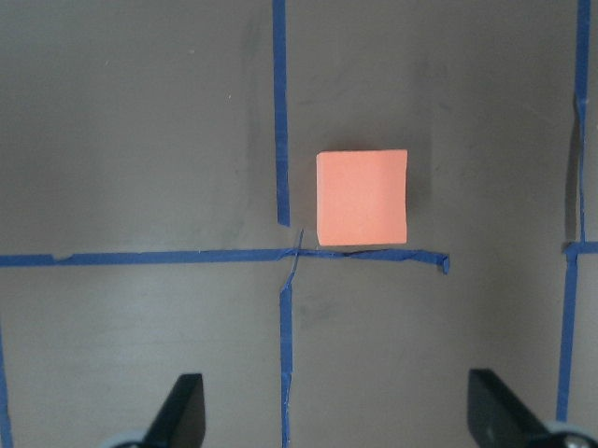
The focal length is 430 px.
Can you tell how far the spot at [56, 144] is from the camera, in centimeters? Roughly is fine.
34 centimeters
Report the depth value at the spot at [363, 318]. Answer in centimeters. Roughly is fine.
36 centimeters
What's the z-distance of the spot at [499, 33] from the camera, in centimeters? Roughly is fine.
33 centimeters
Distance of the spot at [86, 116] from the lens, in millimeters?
338 millimeters
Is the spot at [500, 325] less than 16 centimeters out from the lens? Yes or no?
No
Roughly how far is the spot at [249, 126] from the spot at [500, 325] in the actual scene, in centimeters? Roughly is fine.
26 centimeters
